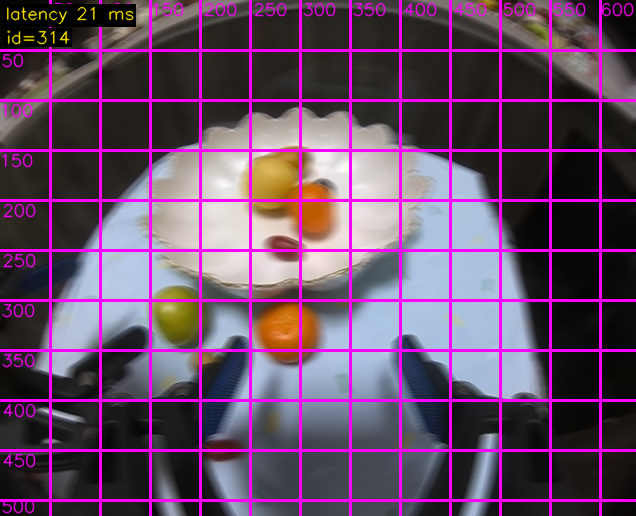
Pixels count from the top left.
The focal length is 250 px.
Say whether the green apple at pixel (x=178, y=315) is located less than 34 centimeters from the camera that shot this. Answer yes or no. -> Yes.
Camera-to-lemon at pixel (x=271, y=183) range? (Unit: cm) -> 22.0 centimeters.
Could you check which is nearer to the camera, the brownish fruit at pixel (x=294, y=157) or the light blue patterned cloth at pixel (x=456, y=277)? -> The light blue patterned cloth.
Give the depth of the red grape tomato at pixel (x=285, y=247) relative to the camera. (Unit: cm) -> 21.0 centimeters.
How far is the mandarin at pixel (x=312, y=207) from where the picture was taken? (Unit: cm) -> 20.9 centimeters.
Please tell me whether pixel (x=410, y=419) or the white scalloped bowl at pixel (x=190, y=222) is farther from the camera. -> The white scalloped bowl at pixel (x=190, y=222).
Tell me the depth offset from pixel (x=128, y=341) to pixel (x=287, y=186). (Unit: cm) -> 13.2 centimeters.
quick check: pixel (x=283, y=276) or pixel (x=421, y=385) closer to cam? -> Pixel (x=421, y=385).
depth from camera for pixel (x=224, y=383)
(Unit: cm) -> 8.3 centimeters.
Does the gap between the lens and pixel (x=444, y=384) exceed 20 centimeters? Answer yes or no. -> No.
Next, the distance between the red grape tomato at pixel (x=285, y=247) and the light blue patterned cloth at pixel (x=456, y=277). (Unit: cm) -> 16.5 centimeters.
